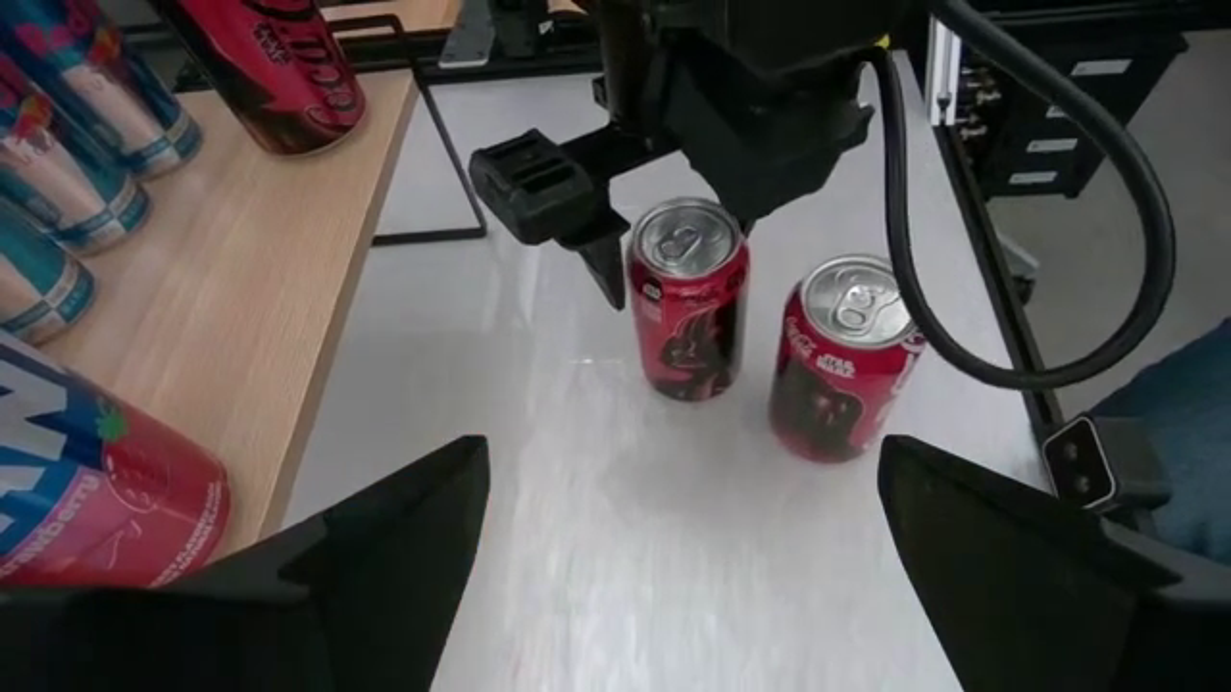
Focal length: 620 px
- Scanning the photo from top to bottom, do you reach the red Coca-Cola can near [853, 345] before the red Fanta can near [112, 489]?
[A] yes
[B] no
- [A] yes
- In a mirror-image copy of this photo, is the red Fanta can near [112, 489] to the right or left of the red Coca-Cola can near [853, 345]?
[A] right
[B] left
- [A] right
- A robot ignoring depth compares the image sizes of the red Fanta can near [112, 489] and the red Coca-Cola can near [853, 345]. Would it overestimate or underestimate the true size of the red Fanta can near [112, 489] relative to the red Coca-Cola can near [853, 345]?
[A] underestimate
[B] overestimate
- [B] overestimate
- In a re-render with exponential distance fog, which would show weaker contrast, the red Fanta can near [112, 489] or the red Coca-Cola can near [853, 345]?
[A] the red Fanta can
[B] the red Coca-Cola can
- [B] the red Coca-Cola can
- With y pointing up, when moving the mouse from the red Fanta can near [112, 489] to the red cola can near [685, 248], is the vertical offset positive or negative?
[A] positive
[B] negative
- [A] positive
- Would pushing the red Fanta can near [112, 489] away from the red Coca-Cola can near [853, 345] send it rightward in this image?
[A] yes
[B] no
- [B] no
